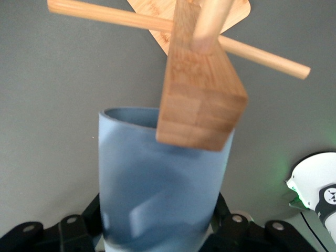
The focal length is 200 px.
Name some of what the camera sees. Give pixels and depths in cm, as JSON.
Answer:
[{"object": "cup", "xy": [158, 184], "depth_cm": 9.6}]

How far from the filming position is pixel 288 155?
53.9 centimetres

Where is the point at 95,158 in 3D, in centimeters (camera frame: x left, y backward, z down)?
(21.3, -58.7, 9.1)

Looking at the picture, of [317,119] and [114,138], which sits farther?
[317,119]

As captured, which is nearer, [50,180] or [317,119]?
[317,119]

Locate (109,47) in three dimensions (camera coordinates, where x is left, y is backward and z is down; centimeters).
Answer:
(11.5, -38.8, -15.3)

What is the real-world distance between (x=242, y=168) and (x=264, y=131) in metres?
0.14

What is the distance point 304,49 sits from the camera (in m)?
0.37

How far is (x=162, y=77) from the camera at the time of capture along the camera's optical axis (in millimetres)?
423

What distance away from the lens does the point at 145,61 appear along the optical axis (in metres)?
0.40

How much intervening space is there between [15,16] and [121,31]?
0.627 feet

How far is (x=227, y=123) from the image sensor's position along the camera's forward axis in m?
0.07

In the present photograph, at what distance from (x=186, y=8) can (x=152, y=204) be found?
16.2cm

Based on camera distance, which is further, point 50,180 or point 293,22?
point 50,180

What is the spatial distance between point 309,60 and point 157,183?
426mm

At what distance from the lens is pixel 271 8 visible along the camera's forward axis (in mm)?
335

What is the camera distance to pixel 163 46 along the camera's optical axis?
373 millimetres

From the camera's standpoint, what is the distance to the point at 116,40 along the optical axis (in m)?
0.38
